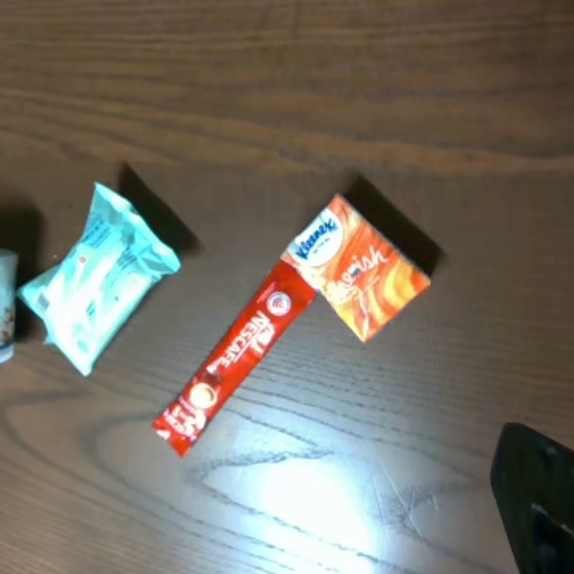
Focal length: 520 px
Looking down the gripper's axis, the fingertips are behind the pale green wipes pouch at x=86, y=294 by 25.9 cm.
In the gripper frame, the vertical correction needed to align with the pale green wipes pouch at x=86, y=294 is 8.8 cm down.
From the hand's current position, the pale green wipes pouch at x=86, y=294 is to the left.
